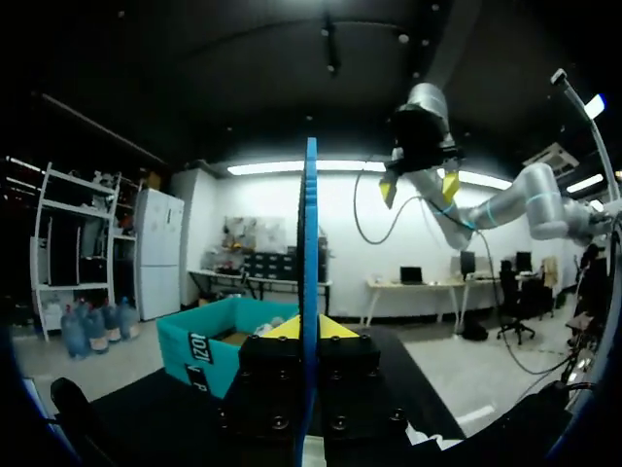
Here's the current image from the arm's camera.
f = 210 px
camera to the surface at (212, 235) distance pls
Give it in m.
About 3.62 metres from the camera.
For this image, determine the depth of the surface at (276, 86). Give it in m.
It's roughly 2.14 metres from the lens.
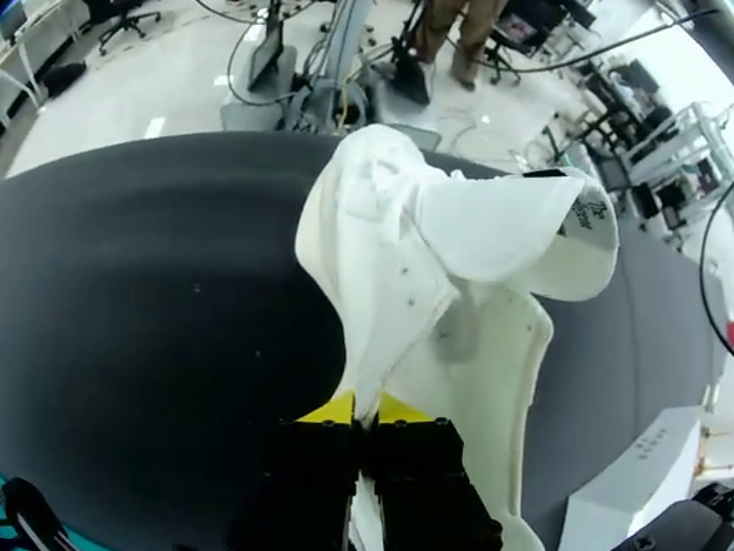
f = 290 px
camera to the surface at (134, 373) distance pls
Give it in m.
About 0.15 metres from the camera.
For this image, determine the depth of the surface at (241, 92). Give it in m.
It's roughly 0.75 metres from the lens.
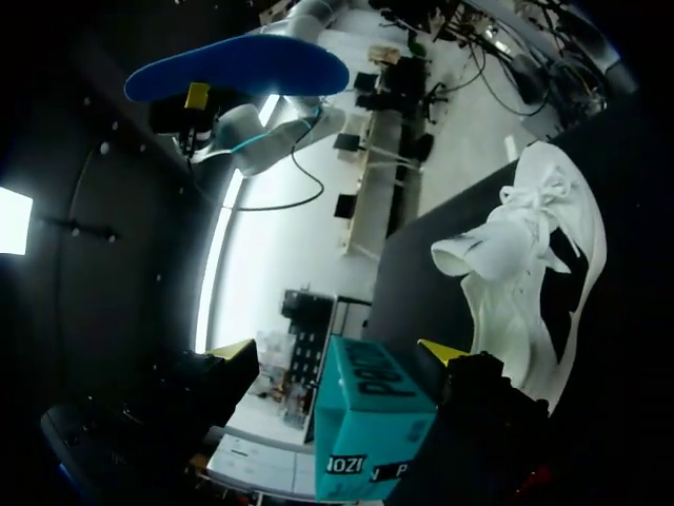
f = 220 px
camera to the surface at (326, 156) distance pls
Give it in m.
About 3.27 metres from the camera.
For this image, determine the depth of the surface at (252, 434). Give it in m.
It's roughly 2.34 metres from the lens.
